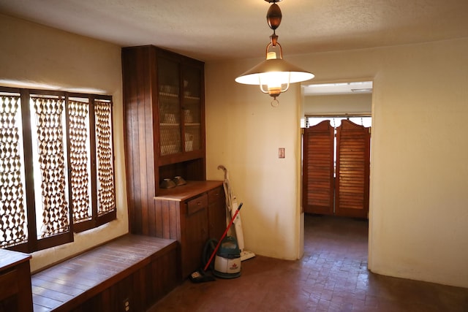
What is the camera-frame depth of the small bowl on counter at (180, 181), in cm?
387.5
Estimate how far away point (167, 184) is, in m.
3.69
